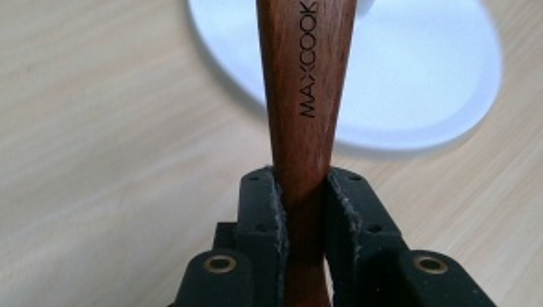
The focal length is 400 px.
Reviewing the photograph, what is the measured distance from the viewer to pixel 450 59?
263 millimetres

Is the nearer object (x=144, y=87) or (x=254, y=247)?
(x=254, y=247)

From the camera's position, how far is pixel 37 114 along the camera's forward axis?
18.7 centimetres

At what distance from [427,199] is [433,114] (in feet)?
0.169

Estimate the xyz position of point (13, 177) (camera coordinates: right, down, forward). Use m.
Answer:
(-0.112, 0.010, 0.171)

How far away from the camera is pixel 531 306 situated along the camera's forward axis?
0.200 meters

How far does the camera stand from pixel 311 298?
9.5 cm

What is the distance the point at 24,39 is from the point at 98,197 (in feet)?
0.319

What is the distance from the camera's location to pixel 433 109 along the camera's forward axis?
23.7 centimetres

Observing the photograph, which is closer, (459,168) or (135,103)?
(135,103)

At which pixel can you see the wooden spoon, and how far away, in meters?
(308, 76), 0.087 meters

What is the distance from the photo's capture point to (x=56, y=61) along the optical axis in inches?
8.01

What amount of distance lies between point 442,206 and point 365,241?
162 mm

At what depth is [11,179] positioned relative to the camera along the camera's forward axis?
0.171 meters

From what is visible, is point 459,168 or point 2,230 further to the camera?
point 459,168

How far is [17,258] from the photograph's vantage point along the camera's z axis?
15.6cm

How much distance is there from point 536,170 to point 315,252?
0.695 ft

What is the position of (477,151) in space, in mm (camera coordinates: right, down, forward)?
(124, -1, 242)
